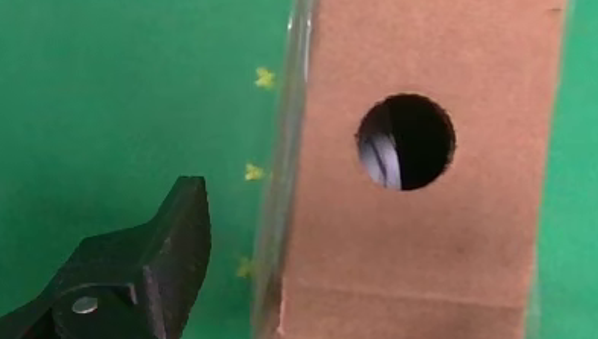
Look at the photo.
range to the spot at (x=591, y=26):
34 cm
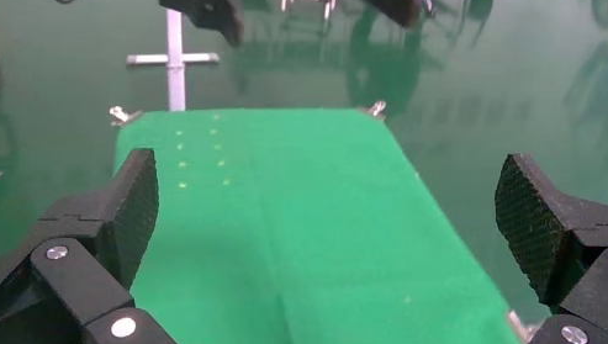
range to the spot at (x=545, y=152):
283 cm
